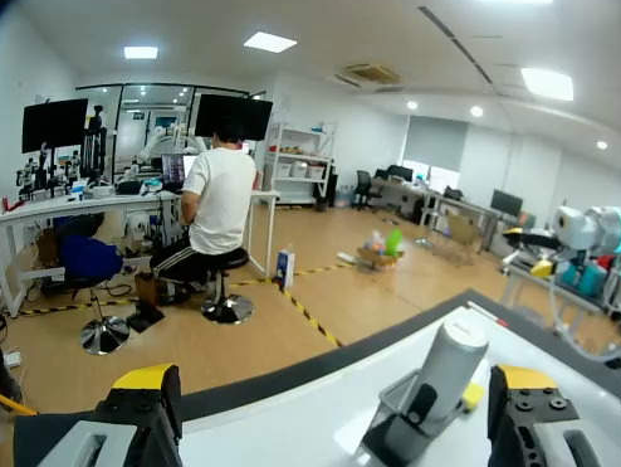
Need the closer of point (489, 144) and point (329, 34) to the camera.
Point (329, 34).
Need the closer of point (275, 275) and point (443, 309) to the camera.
Point (443, 309).
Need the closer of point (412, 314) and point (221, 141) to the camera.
Point (221, 141).
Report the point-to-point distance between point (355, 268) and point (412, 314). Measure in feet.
Around 2.8 feet.
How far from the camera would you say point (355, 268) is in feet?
Around 8.9 feet.
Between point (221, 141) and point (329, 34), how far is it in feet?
Around 7.6 feet.
